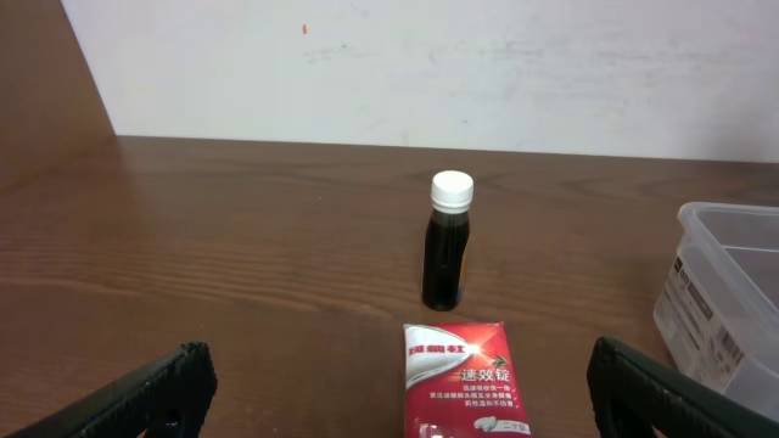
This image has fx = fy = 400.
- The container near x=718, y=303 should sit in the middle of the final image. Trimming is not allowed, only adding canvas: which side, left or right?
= right
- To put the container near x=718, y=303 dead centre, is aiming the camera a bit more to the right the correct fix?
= yes
